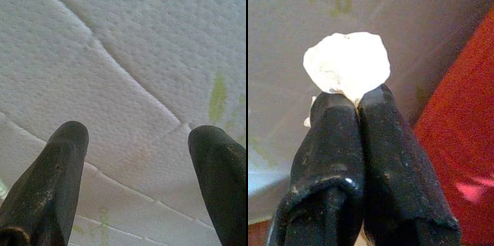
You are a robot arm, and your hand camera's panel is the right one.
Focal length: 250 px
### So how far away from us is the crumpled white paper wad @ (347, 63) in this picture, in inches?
The crumpled white paper wad @ (347, 63) sits about 3.0 in away.

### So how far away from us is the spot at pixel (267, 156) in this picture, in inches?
The spot at pixel (267, 156) sits about 14.7 in away.

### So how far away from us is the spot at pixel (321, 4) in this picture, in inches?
The spot at pixel (321, 4) sits about 7.7 in away.

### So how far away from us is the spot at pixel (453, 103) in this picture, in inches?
The spot at pixel (453, 103) sits about 9.6 in away.

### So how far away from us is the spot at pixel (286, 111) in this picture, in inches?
The spot at pixel (286, 111) sits about 11.6 in away.

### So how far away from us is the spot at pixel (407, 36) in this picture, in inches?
The spot at pixel (407, 36) sits about 10.3 in away.

